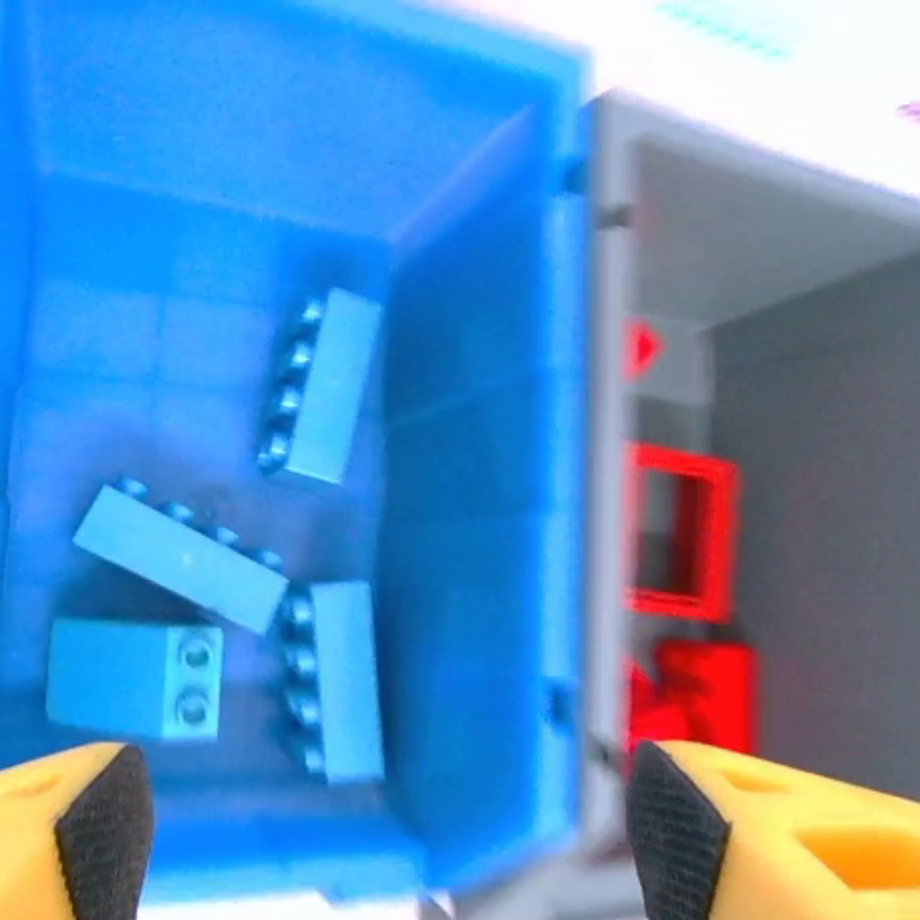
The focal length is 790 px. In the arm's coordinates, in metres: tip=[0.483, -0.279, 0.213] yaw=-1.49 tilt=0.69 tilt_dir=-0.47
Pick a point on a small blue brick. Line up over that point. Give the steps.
Small blue brick: pixel (123, 679)
Where the gripper would land: (184, 668)
Error right in the image ~ -0.016 m
Error up in the image ~ -0.004 m
Image right, in the arm's axes = (cos(yaw), sin(yaw)) = (cos(-1.49), sin(-1.49)) = (0.081, -0.997)
Image up, in the arm's axes = (-sin(yaw), cos(yaw)) = (0.997, 0.081)
Move = error right * image right + error up * image up = -0.016 * (0.081, -0.997) + (-0.004) * (0.997, 0.081) = (-0.005, 0.016) m
Target = tip + move = (0.483, -0.279) + (-0.005, 0.016) = (0.478, -0.263) m
Length of the move = sqrt((-0.005)**2 + 0.016**2) = 0.017 m
Lined up before moving (within 0.02 m)? 0.017 < 0.02, so yes
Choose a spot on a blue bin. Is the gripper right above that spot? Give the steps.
Blue bin: pixel (43, 220)
Where the gripper would land: (184, 668)
Error right in the image ~ -0.044 m
Error up in the image ~ 0.143 m
Image right, in the arm's axes = (cos(yaw), sin(yaw)) = (cos(-1.49), sin(-1.49)) = (0.081, -0.997)
Image up, in the arm's axes = (-sin(yaw), cos(yaw)) = (0.997, 0.081)
Move = error right * image right + error up * image up = -0.044 * (0.081, -0.997) + 0.143 * (0.997, 0.081) = (0.139, 0.055) m
Target = tip + move = (0.483, -0.279) + (0.139, 0.055) = (0.622, -0.224) m
Length of the move = sqrt(0.139**2 + 0.055**2) = 0.149 m
Lined up (within 0.02 m)? 0.149 >= 0.02, so no
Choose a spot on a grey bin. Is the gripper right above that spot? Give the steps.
Grey bin: pixel (804, 290)
Where the gripper would land: (184, 668)
Error right in the image ~ 0.231 m
Error up in the image ~ 0.136 m
Image right, in the arm's axes = (cos(yaw), sin(yaw)) = (cos(-1.49), sin(-1.49)) = (0.081, -0.997)
Image up, in the arm's axes = (-sin(yaw), cos(yaw)) = (0.997, 0.081)
Move = error right * image right + error up * image up = 0.231 * (0.081, -0.997) + 0.136 * (0.997, 0.081) = (0.154, -0.219) m
Target = tip + move = (0.483, -0.279) + (0.154, -0.219) = (0.637, -0.498) m
Length of the move = sqrt(0.154**2 + (-0.219)**2) = 0.268 m
Lined up (within 0.02 m)? 0.268 >= 0.02, so no
